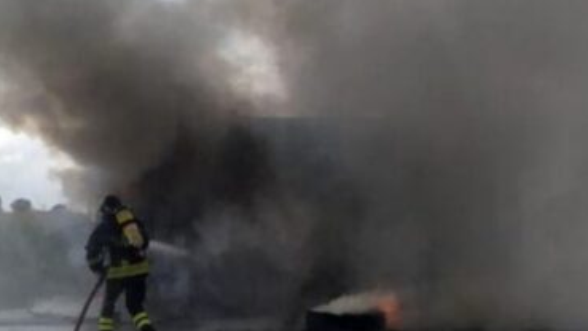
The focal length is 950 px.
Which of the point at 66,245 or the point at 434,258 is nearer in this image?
the point at 434,258

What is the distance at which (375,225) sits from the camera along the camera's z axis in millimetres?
13317

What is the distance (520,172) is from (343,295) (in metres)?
3.00

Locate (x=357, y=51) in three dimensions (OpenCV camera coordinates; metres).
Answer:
(0.85, -1.53, 13.11)

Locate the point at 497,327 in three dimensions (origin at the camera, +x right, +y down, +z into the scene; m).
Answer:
(2.48, 1.97, 11.59)

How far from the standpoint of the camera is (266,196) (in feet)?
44.0

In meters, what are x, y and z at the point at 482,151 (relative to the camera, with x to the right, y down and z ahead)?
(2.55, -0.17, 13.15)

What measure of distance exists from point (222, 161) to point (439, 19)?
11.6 feet

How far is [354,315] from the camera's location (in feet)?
34.6

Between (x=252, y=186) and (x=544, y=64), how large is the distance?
426 cm

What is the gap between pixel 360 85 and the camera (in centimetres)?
1316

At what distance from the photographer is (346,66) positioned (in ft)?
43.2

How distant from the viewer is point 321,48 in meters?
13.1

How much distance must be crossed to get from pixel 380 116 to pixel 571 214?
3.01 metres

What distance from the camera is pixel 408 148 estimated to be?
521 inches

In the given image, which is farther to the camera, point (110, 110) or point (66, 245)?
point (66, 245)

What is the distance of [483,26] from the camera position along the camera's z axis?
12.7 m

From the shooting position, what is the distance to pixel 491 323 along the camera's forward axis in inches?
469

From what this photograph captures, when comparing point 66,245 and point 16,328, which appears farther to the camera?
point 66,245

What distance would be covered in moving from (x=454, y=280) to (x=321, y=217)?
204 cm

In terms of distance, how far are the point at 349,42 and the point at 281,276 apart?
130 inches
